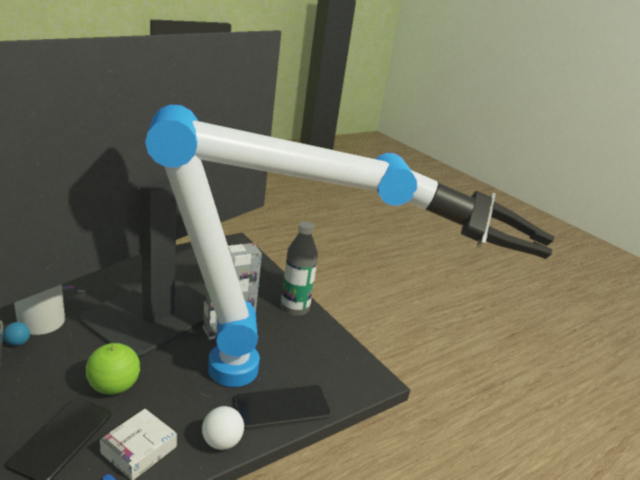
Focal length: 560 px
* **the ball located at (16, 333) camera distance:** 36.9 in
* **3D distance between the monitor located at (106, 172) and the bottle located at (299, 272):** 16.0 in
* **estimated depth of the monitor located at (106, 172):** 34.1 in
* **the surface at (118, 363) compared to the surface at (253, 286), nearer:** the surface at (118, 363)
